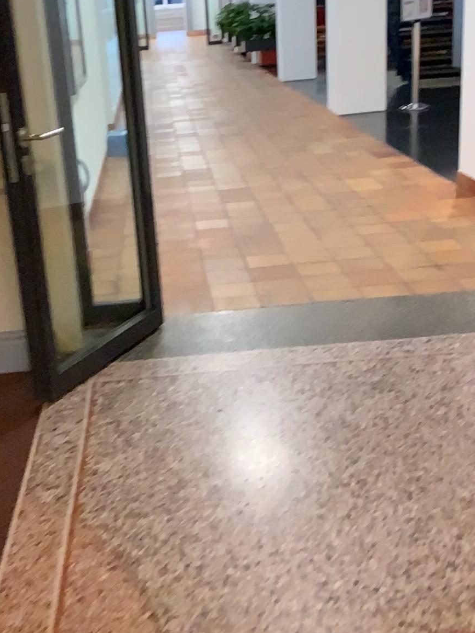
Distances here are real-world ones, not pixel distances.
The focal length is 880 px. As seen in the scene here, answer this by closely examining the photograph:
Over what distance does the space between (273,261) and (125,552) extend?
106 inches

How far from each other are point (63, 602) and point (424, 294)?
2616mm

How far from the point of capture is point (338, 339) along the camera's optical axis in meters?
3.95

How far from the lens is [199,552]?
250 cm

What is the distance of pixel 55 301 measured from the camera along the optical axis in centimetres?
402

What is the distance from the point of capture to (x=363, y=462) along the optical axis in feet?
9.63

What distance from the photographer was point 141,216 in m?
3.83

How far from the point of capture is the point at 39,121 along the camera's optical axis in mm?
3578

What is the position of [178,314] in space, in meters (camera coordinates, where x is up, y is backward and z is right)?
(0.01, -4.31, -0.29)

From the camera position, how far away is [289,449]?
9.95 ft

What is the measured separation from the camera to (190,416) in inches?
130

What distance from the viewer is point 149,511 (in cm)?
270

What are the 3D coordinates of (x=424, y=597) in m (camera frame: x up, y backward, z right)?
(-0.71, -2.29, 0.47)

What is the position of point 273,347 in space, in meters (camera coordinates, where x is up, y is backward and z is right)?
(-0.14, -3.90, 0.16)

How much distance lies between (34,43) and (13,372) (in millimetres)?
1390
